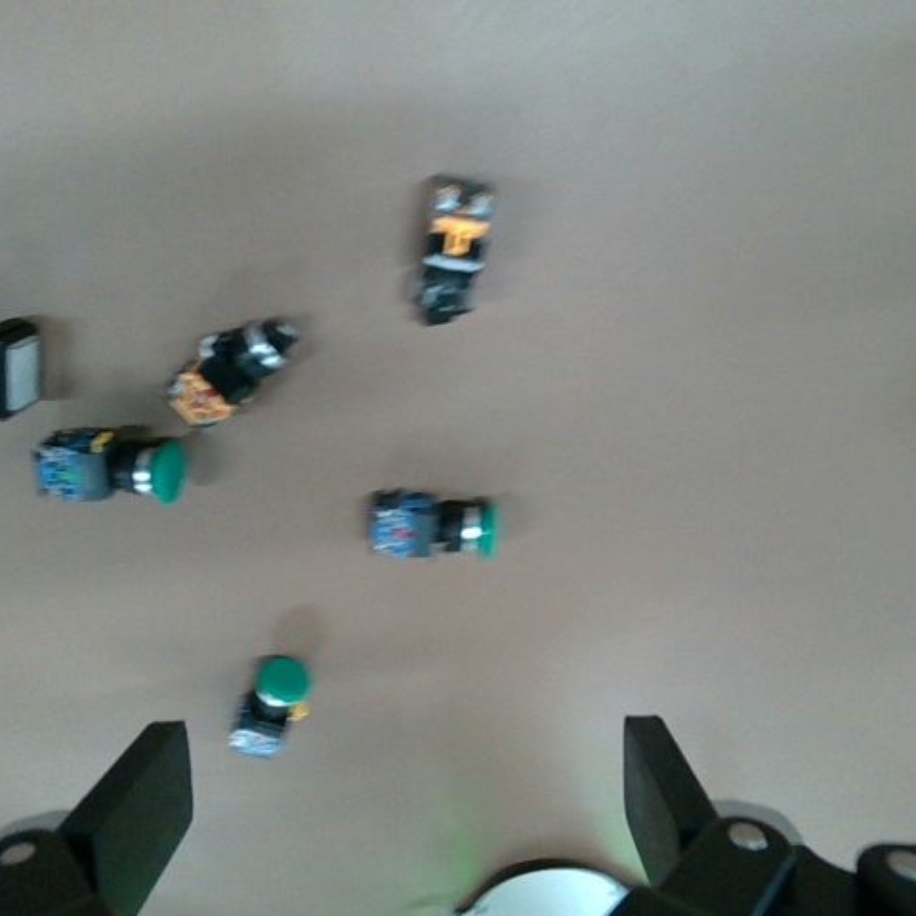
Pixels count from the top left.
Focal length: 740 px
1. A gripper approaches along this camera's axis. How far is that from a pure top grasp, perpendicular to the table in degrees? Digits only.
28
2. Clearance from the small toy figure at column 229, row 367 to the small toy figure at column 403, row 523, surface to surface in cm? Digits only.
10
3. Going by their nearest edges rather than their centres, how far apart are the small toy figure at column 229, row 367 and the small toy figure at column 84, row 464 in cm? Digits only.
2
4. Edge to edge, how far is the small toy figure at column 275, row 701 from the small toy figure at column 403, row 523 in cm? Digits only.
13
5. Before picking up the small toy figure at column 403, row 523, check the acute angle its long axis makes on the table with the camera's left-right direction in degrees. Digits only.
1
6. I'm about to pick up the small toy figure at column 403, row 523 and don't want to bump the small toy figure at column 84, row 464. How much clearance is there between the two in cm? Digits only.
11
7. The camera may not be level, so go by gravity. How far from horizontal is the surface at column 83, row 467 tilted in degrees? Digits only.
4
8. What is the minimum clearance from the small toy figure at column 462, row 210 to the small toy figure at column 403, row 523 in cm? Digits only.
11
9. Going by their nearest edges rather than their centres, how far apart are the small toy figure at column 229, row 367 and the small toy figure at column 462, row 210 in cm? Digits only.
7
